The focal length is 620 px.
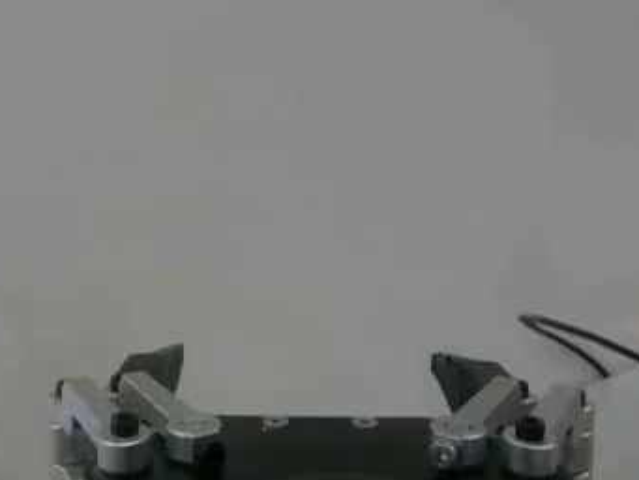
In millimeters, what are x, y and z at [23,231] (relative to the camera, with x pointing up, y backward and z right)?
(9, -646, -321)

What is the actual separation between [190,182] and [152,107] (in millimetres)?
86

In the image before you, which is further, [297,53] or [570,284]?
[570,284]

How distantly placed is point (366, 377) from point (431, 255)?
0.507ft

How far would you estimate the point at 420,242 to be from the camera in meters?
0.666

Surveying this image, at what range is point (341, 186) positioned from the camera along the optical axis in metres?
0.649

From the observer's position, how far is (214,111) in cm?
62.7

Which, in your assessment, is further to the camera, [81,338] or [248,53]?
[81,338]

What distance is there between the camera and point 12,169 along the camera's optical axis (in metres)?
0.631

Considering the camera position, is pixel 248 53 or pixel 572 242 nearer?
pixel 248 53

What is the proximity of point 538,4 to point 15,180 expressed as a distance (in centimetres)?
56.8

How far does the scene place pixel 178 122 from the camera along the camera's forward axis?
62.8 cm

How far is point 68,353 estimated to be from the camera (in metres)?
0.679

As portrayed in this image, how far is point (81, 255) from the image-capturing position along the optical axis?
2.147ft

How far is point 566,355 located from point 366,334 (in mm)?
223

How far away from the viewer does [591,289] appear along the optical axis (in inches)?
27.05

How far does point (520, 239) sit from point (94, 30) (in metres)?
0.494

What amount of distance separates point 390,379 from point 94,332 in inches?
13.13

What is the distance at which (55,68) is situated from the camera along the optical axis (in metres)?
0.611

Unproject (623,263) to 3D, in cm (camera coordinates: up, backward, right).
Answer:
(-2.4, -68.2, 32.3)

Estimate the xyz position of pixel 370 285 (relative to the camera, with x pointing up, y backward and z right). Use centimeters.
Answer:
(-4.9, -67.5, 5.3)
